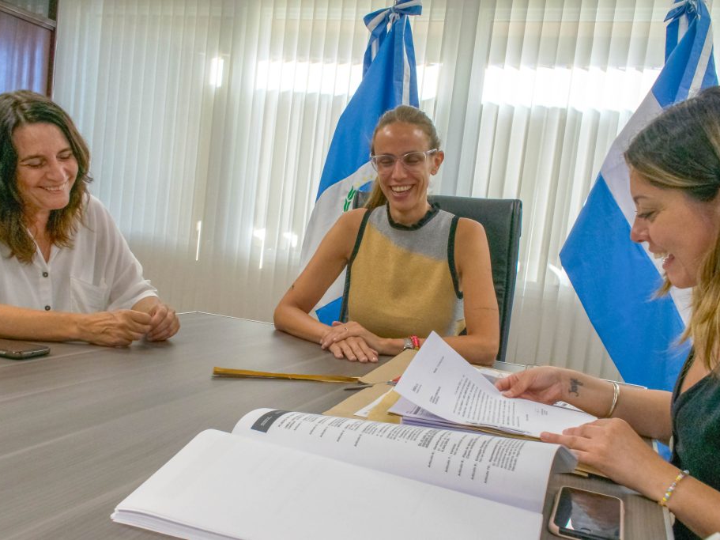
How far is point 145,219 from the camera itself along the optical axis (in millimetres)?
4110

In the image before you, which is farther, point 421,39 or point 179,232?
point 179,232

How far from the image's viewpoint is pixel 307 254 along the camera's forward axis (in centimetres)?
278

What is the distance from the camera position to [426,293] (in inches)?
72.5

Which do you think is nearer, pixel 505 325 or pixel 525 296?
pixel 505 325

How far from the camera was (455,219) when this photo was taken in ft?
6.15

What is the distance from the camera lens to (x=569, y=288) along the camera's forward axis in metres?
3.12

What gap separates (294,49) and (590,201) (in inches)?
80.7

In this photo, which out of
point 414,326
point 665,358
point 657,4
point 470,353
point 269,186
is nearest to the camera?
point 470,353

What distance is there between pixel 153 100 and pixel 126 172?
505mm

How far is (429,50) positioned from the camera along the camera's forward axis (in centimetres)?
337

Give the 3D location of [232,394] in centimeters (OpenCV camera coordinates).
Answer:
(-20, 19, 97)

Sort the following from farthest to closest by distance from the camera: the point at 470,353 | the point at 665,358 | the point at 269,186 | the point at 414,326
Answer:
1. the point at 269,186
2. the point at 665,358
3. the point at 414,326
4. the point at 470,353

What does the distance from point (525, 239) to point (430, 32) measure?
1.23 m

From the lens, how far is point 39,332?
4.05 feet

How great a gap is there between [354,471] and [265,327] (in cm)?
105

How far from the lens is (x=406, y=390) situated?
854mm

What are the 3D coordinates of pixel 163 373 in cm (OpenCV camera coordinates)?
(-33, 18, 107)

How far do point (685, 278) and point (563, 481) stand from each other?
39 cm

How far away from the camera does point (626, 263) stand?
2356 millimetres

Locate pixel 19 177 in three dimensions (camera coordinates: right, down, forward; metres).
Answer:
(-0.85, -0.23, 1.58)

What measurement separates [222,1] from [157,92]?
70 centimetres

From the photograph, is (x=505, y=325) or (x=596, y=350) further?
(x=596, y=350)
